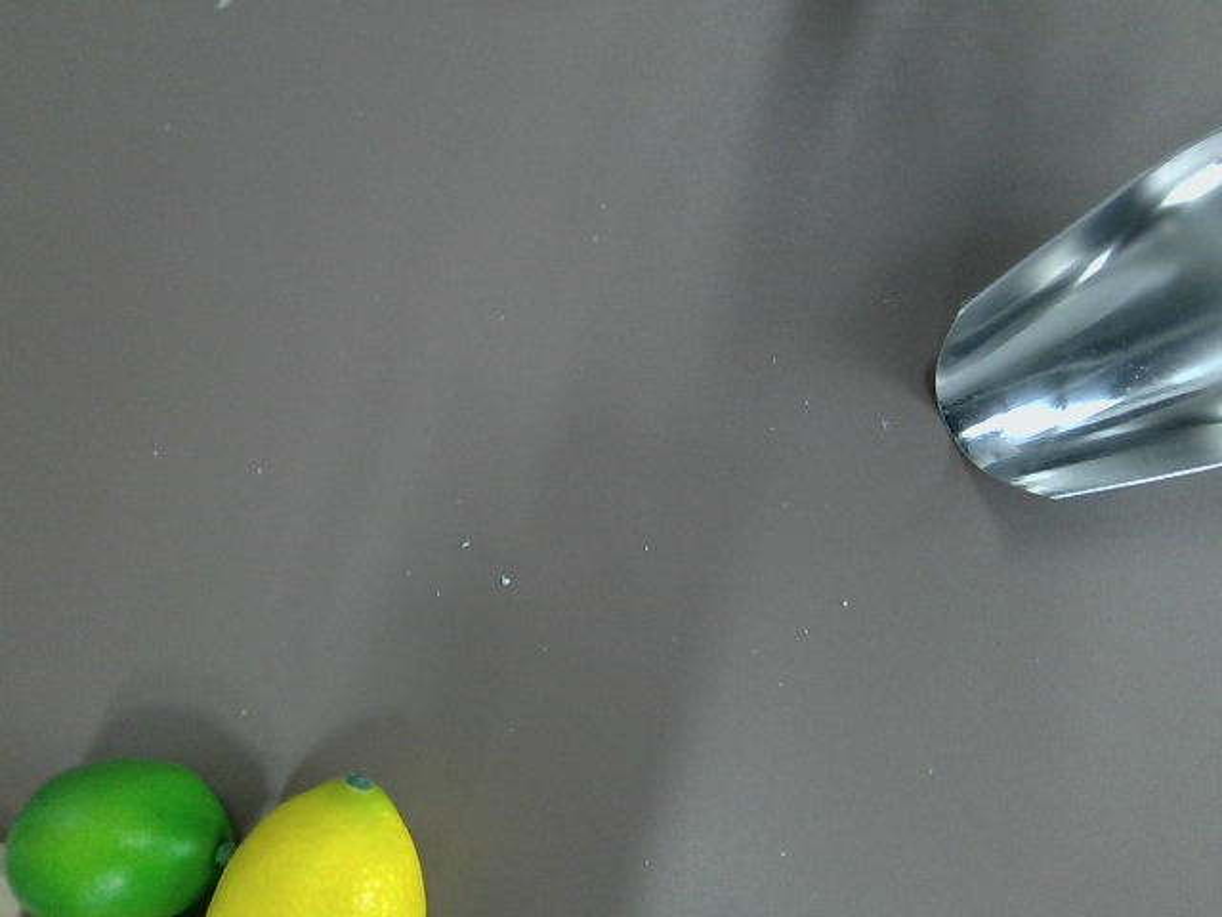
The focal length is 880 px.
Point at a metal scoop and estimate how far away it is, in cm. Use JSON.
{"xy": [1079, 371], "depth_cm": 29.1}
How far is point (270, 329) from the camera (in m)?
0.332
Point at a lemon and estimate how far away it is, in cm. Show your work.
Position in the image: (333, 851)
Opposite edges: (241, 845), (413, 845)
Apparent span = 413 − 241 = 172 px
Actual span ≈ 5.4 cm
Distance from the camera = focal length × actual span / apparent span = 880 × 5.4 / 172 = 27.6 cm
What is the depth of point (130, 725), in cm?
32.9
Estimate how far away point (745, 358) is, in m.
0.314
